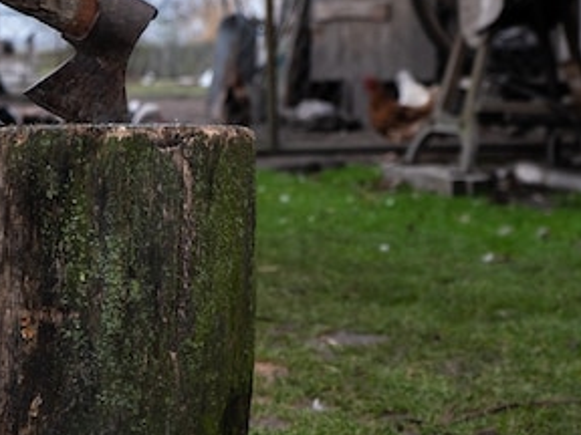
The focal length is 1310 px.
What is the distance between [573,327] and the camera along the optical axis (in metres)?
4.05

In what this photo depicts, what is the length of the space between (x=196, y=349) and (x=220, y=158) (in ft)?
1.03

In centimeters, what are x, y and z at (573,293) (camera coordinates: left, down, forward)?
(-99, 26, 460)

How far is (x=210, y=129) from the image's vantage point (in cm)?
214

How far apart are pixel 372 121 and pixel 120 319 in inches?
315

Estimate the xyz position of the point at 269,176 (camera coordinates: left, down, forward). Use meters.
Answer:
(0.13, -0.25, 8.07)

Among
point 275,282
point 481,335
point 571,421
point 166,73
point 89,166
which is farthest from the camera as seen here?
point 166,73

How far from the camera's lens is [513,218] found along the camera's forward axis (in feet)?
20.6

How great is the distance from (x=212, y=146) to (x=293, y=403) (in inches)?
47.3

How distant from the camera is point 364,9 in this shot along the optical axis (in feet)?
31.1

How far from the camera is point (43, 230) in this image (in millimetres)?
2072

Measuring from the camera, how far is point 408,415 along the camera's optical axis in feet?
10.3

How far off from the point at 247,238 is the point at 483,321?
6.88 feet

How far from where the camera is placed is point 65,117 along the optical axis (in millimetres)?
2398

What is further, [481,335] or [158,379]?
[481,335]

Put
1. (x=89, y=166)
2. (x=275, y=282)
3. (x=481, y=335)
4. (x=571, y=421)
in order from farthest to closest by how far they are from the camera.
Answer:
1. (x=275, y=282)
2. (x=481, y=335)
3. (x=571, y=421)
4. (x=89, y=166)

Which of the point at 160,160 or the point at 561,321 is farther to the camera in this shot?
the point at 561,321

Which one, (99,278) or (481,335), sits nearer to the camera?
(99,278)

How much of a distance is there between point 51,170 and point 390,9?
7.57 m

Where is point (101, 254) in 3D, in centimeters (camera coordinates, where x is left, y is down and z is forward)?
(30, 6, 207)

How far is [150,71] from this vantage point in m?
21.7

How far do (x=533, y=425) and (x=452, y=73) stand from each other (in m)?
4.25

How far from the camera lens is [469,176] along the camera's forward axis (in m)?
6.95
